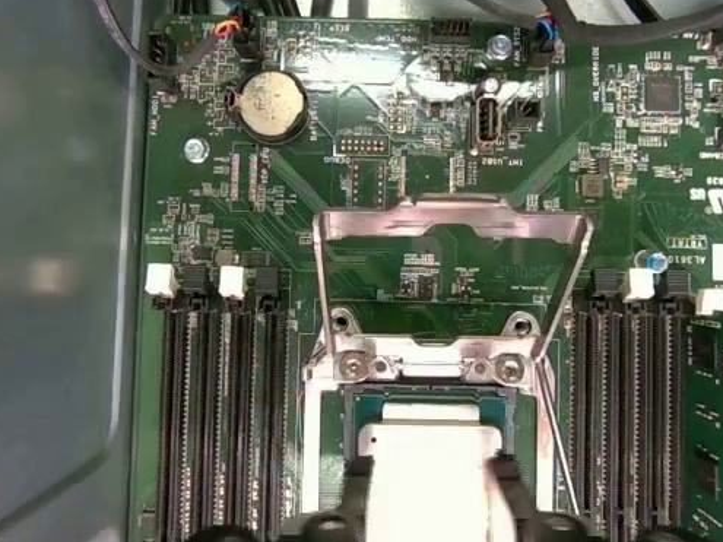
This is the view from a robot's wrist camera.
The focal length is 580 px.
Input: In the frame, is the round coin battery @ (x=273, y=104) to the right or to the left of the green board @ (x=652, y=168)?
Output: left
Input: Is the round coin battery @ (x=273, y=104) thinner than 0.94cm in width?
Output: Nope
